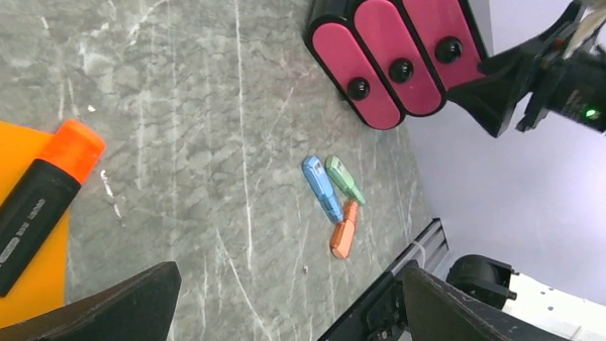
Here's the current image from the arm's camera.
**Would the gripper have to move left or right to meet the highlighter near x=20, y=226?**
Left.

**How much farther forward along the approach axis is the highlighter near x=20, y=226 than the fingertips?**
46 mm.

